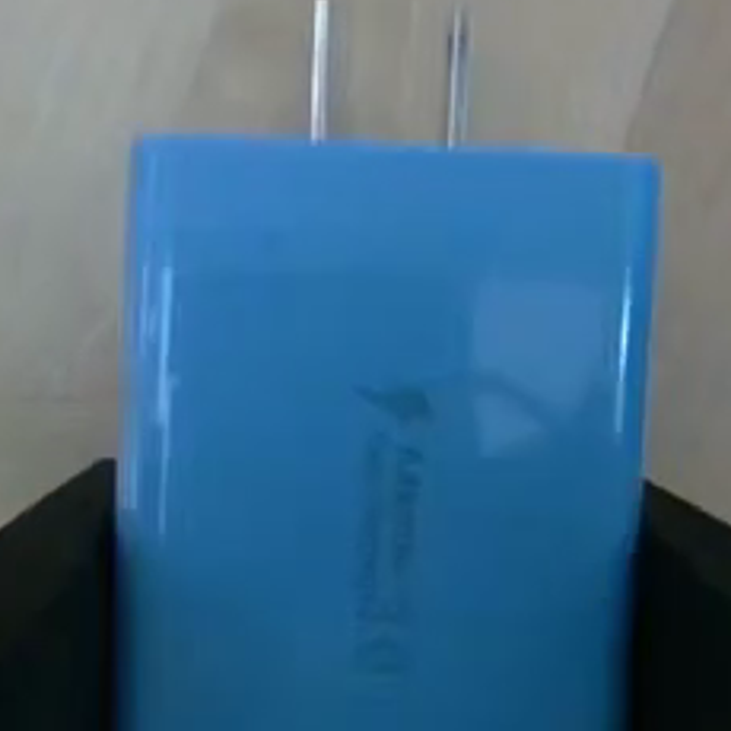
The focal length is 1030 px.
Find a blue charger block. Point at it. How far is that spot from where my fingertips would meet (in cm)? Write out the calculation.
Where the fingertips would meet: at (349, 507), depth ≈ 11.0 cm
Blue charger block: at (389, 297), depth ≈ 8.6 cm
Ahead = object depth - fingertip depth = 8.6 - 11.0 = -2.4 cm
Right of the fingertips ≈ 0.1 cm
Down from the fingertips ≈ -2.2 cm
Total distance = √(ahead² + right² + down²) = √((-2.4)² + 0.1² + (-2.2)²) = 3.3 cm
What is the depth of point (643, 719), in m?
0.087
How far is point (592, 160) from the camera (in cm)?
8.6
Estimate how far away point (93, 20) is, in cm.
11.3
